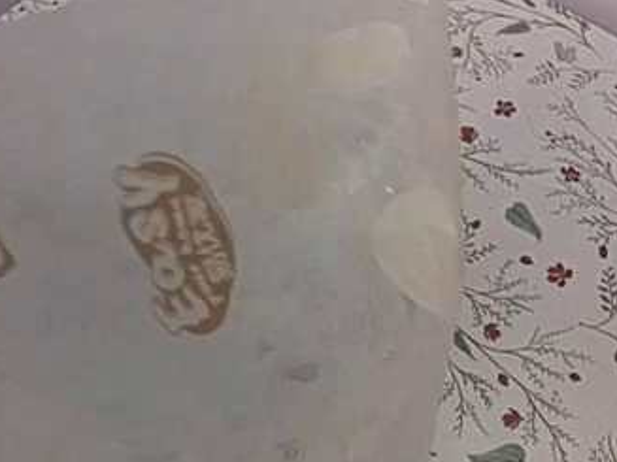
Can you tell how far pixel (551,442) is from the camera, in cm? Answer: 33.7 cm
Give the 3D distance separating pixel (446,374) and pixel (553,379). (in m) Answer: 0.065 m
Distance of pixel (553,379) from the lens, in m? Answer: 0.356 m
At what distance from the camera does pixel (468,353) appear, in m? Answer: 0.373 m
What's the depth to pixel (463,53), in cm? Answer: 50.3 cm
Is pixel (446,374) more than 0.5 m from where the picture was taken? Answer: No
